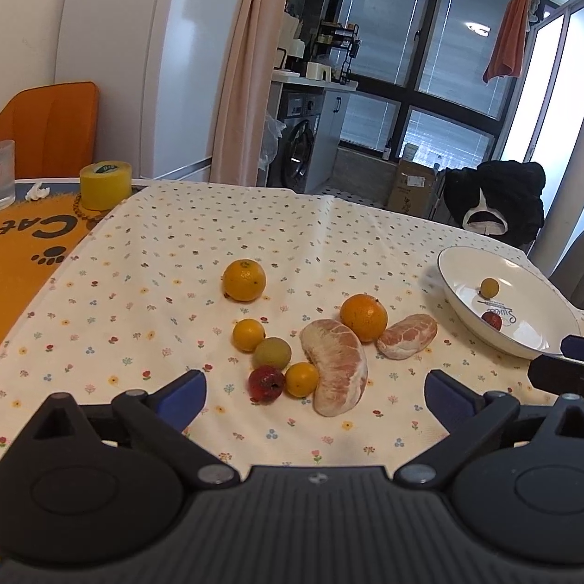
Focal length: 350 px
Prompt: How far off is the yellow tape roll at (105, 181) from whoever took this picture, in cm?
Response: Approx. 39 centimetres

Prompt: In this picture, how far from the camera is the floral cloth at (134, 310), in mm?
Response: Approx. 261 millimetres

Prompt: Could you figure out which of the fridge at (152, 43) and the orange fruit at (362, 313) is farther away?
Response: The fridge

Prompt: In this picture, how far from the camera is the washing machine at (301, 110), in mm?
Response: Approx. 1686 millimetres

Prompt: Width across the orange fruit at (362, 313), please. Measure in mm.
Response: Approx. 42 millimetres

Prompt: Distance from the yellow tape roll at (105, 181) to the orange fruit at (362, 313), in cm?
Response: Approx. 38 centimetres

